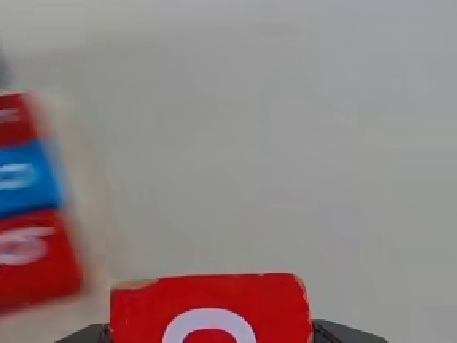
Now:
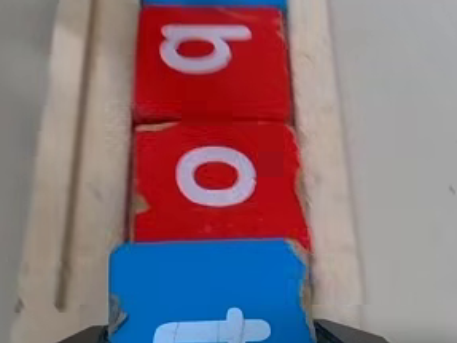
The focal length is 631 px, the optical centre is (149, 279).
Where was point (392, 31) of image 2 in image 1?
[137, 192]
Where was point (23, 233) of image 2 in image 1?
out of view
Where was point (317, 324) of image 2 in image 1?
on the gripper
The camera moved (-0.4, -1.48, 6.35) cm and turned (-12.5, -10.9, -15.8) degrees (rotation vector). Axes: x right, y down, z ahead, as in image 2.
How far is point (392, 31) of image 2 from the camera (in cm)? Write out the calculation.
In image 1: (137, 192)
Lens distortion: small
With the camera's turn undone = (137, 192) rotated by (12.5, 10.9, 15.8) degrees = (306, 61)
Disparity in x = 306 − 392 = -86 px
Pixels from centre = 306 − 149 = 157 px
Depth = (focal length × move right − pixels from centre × move ahead) ÷ disparity = (631 × (-0.4) − 157 × 6.35) ÷ (-86) = (-252.4 − 996.95) ÷ (-86) = -1249.35 ÷ (-86) = 14.5 cm
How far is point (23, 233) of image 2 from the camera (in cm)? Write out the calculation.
In image 1: out of view, so can't triangulate
Estimated depth ≈ 11.9 cm
